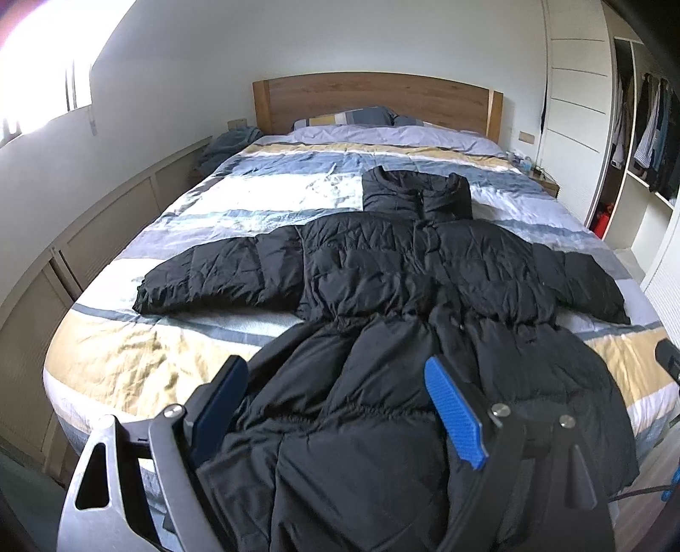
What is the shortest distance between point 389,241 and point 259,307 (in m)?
0.28

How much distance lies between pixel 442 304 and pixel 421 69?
6.141 feet

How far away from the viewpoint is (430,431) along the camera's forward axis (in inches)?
8.37

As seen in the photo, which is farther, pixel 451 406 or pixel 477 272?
pixel 477 272

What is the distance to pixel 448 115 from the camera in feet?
4.84

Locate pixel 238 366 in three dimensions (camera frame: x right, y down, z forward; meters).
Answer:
(-0.042, 0.035, 0.103)

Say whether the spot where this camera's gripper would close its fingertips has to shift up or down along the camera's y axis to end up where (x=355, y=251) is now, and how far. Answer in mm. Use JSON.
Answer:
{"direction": "up", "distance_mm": 97}

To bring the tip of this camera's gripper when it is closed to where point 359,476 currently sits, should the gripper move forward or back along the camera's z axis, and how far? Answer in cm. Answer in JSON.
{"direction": "forward", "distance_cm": 5.0}

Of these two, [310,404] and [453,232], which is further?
[453,232]

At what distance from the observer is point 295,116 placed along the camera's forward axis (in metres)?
1.59

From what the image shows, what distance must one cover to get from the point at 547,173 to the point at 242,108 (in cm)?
249.7

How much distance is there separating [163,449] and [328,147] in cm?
147.1

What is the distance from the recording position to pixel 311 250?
0.48m

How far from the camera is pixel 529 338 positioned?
31.6 centimetres

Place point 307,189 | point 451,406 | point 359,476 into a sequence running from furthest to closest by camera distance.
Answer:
point 307,189 > point 359,476 > point 451,406

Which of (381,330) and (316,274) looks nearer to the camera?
(381,330)

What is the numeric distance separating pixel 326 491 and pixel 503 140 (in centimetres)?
237.2

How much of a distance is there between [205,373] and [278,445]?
17.7 centimetres

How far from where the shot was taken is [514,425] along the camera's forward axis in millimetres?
58

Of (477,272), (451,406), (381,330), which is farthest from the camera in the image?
(477,272)

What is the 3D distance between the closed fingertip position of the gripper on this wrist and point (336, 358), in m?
0.17

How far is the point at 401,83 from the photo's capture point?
1371mm

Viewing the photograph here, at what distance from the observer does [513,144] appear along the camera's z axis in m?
1.56

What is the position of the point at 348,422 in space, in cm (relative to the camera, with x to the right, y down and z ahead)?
(1.2, 13.7, 23.7)

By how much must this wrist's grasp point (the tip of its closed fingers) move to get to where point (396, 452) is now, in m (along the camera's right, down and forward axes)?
(0.054, 0.114, 0.065)

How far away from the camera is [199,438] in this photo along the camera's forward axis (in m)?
0.06

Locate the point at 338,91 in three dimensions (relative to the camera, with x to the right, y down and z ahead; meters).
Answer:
(0.015, -1.354, 1.458)
